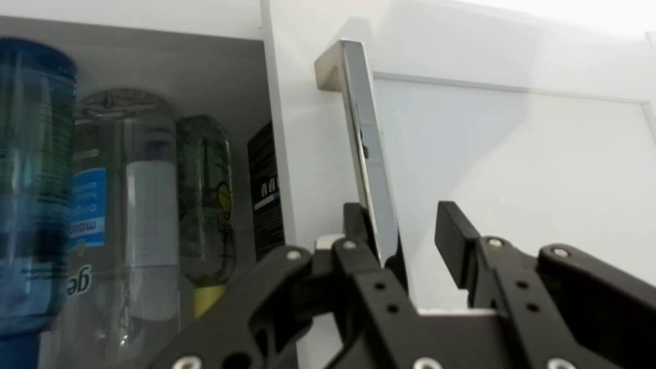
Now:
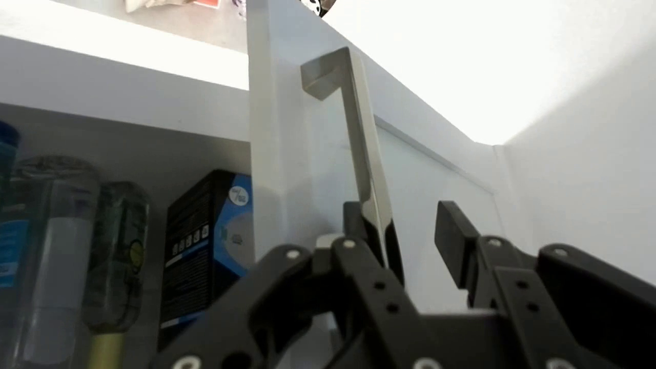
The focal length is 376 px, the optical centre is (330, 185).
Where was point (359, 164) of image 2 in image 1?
moved
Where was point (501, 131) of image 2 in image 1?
out of view
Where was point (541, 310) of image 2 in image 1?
on the gripper
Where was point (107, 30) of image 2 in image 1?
out of view
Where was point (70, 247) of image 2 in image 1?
[155, 196]
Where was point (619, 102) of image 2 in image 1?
out of view
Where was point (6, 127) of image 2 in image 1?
[58, 55]
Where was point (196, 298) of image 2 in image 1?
hidden
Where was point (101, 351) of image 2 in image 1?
[206, 305]
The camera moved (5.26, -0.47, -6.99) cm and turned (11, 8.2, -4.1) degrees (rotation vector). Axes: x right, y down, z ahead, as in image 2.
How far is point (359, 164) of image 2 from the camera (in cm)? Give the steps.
Match in image 1: it moved, so can't triangulate
Depth by eye ≈ 17.2 cm
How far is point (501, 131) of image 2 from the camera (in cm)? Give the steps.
Match in image 1: out of view, so can't triangulate
Depth by eye ≈ 54.6 cm
